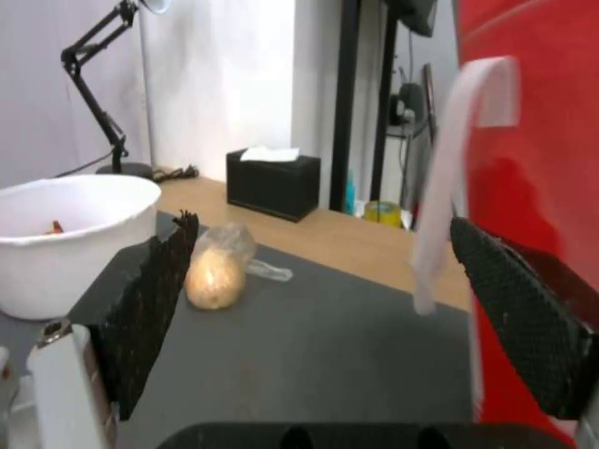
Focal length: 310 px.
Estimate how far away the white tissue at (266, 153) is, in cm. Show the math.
Actual size ≈ 13.1 cm
Edge pixels: (243, 153), (298, 154)
Apparent size = √((298 − 243)² + (154 − 153)²) = 55 px
Depth = focal length × actual size ÷ apparent size = 310 × 13.1 ÷ 55 = 73.8 cm
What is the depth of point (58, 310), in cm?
37.9
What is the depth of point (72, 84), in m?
1.080
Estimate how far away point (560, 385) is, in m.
0.072
